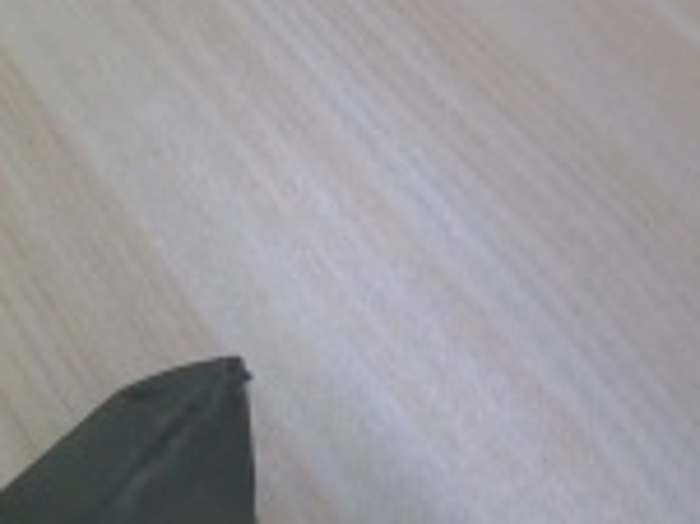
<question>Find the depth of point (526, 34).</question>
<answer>~14.9 centimetres</answer>
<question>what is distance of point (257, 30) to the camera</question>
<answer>~15.5 centimetres</answer>
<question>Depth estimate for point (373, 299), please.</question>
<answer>~12.7 centimetres</answer>
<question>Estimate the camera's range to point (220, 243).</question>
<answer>~13.4 centimetres</answer>
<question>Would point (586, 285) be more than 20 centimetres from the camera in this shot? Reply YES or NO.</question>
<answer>NO</answer>
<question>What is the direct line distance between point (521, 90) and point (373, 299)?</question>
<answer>~3.9 centimetres</answer>
